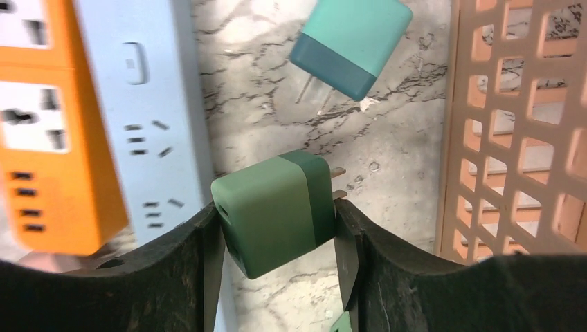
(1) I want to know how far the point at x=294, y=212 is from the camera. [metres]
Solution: 0.122 m
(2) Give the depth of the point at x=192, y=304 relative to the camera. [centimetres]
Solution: 9.1 cm
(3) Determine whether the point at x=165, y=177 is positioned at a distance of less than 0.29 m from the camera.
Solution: yes
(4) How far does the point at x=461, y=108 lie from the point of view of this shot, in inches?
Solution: 6.0 in
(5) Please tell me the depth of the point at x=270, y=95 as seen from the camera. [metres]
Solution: 0.168 m
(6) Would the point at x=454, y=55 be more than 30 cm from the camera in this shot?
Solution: no
